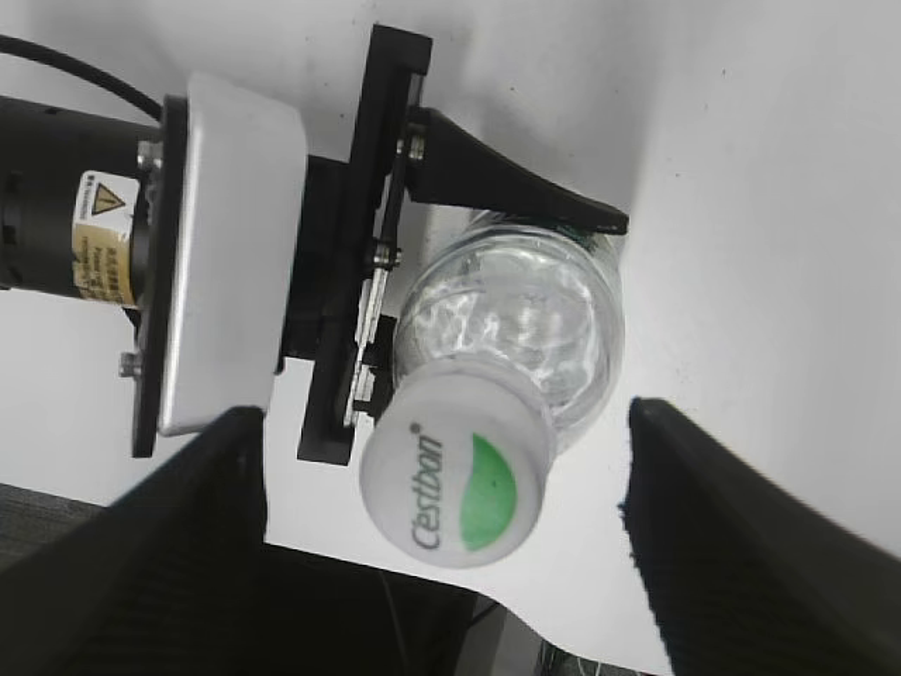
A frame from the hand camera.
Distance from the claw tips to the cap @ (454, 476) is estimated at 0.009m.
